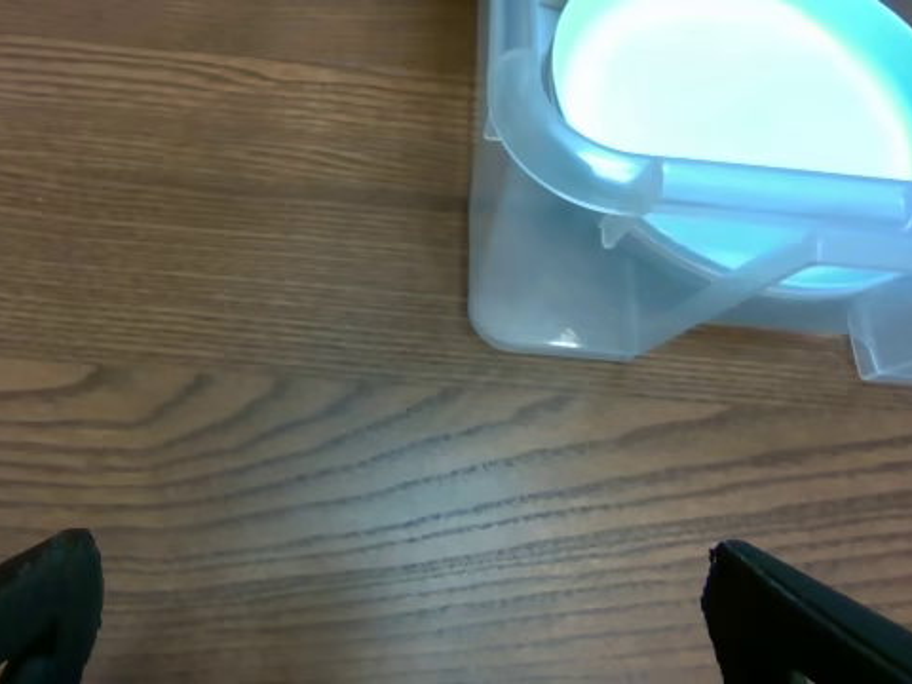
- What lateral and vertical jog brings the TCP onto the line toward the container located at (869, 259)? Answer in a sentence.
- Pointing the fingers straight at the container calls for a shift of 10.6cm to the right and 2.8cm up.
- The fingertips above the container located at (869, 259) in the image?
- No.
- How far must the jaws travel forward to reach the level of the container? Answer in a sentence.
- The container lies ahead of the gripper tips, along the gripper axis, by 6.3cm.
